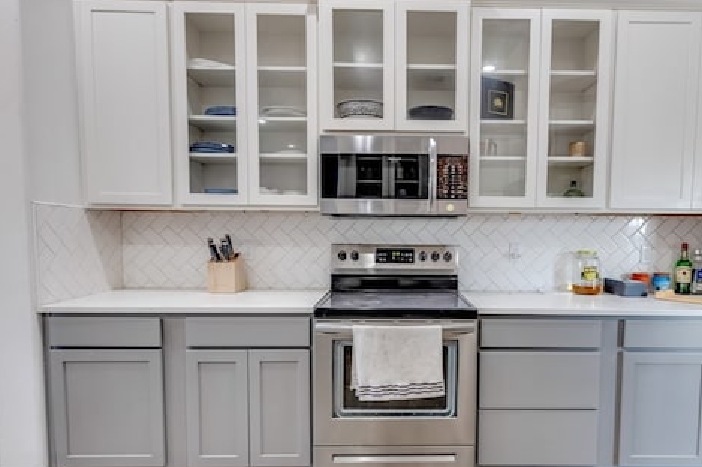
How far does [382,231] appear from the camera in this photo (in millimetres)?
2798

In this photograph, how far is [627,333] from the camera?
206cm

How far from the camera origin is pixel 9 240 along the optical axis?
7.40 ft

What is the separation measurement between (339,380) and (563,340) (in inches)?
43.7

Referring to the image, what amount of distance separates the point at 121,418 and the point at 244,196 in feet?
4.13

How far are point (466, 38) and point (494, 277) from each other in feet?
4.51

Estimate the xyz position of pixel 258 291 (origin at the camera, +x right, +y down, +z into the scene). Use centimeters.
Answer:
(-55, 36, 283)

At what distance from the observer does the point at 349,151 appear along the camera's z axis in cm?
244

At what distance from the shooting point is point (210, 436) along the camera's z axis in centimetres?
225

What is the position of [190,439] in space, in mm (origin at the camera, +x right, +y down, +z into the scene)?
(-776, 1015, 2258)

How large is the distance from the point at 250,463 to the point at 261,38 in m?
2.23

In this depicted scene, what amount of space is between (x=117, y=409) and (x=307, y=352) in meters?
0.96

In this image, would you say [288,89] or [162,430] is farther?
[288,89]

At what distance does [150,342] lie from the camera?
2.27m

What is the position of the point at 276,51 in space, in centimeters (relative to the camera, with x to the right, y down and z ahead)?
(-40, -100, 267)

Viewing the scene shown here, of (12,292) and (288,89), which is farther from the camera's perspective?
(288,89)

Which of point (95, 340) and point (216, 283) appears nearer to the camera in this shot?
point (95, 340)

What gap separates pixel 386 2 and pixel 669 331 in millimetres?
2188

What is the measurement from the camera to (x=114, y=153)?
2.62 m

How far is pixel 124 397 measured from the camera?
2278 millimetres

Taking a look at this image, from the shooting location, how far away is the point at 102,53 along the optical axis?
261 centimetres
